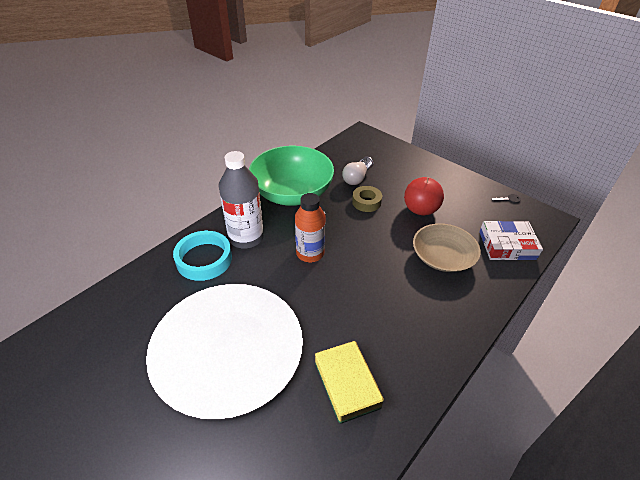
Input: how far away is the plate at (224, 351) from the camera in this shot
Output: I'd say 0.635 m.
Input: how far away is the bowl at (291, 173) from the camera in this shot
Output: I'd say 0.929 m.
Input: how far away is the box at (510, 240) from the camera in this shot
Output: I'd say 0.768 m.
Input: how far away is the surface at (272, 169) from the camera in this shot
Output: I'd say 0.919 m.
Input: how far away is the surface at (288, 113) from the camera in this shot
Output: I'd say 2.882 m.
Input: how far away is the surface at (278, 291) from the camera in this shot
Output: I'd say 0.718 m.
